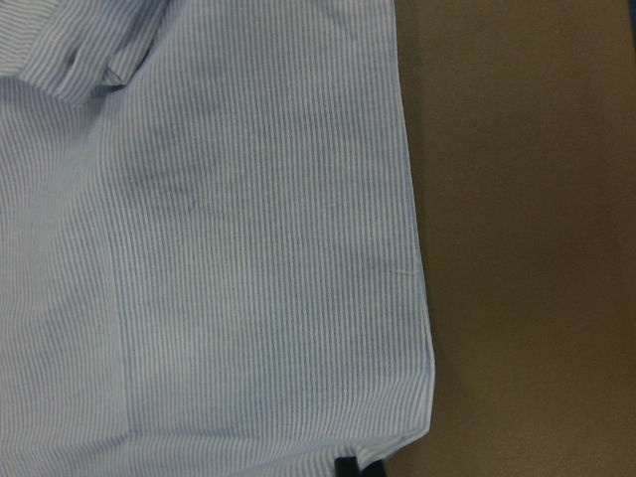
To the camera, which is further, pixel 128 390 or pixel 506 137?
pixel 128 390

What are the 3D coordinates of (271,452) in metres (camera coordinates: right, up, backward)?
(-0.023, -0.104, -0.222)

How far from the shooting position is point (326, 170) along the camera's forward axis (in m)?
0.219

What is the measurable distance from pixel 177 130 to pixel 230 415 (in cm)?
14.2

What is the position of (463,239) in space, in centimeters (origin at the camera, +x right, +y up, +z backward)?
(6.7, -0.1, -21.4)

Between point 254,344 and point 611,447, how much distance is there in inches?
6.73

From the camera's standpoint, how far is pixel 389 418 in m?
0.212

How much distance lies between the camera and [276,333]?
0.223 m

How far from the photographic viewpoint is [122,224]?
0.225 m

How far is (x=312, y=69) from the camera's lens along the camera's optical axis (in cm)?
21.8

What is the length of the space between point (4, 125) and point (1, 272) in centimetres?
7.7

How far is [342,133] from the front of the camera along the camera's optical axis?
0.218 meters

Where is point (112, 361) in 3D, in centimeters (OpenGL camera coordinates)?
(-10.4, -6.3, -23.1)

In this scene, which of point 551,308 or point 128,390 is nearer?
point 551,308

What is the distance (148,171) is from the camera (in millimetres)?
223

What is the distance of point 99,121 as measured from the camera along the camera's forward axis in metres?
0.229

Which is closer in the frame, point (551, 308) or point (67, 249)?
point (551, 308)

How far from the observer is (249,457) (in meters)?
0.224

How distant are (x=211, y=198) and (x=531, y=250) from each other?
152 mm

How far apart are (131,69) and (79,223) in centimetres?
8.0

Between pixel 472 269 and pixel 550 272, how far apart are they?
0.034 m
